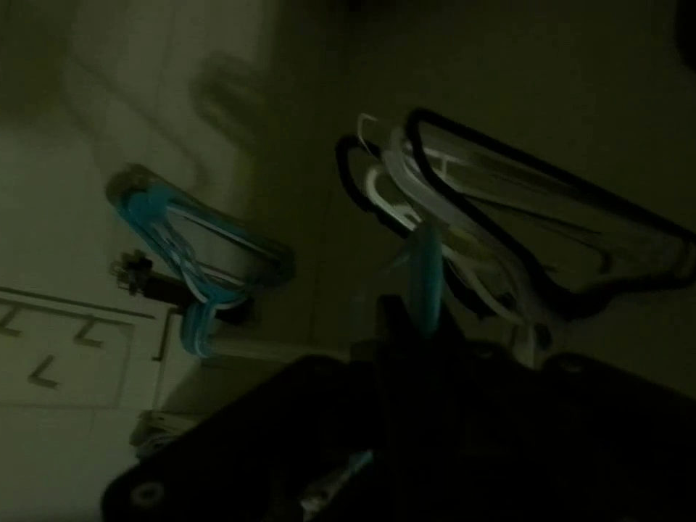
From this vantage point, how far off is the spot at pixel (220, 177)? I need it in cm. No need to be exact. It's roughly 102 centimeters from the lens.
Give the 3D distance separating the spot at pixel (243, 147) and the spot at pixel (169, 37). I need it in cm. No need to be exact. That's roughly 24 centimeters.
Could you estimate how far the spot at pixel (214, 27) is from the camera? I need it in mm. The spot at pixel (214, 27) sits about 1011 millimeters away.
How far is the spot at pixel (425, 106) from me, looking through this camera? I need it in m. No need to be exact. About 1.18 meters.
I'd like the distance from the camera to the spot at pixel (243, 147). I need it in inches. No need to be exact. Somewhere near 42 inches.
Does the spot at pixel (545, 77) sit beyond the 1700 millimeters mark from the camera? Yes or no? no
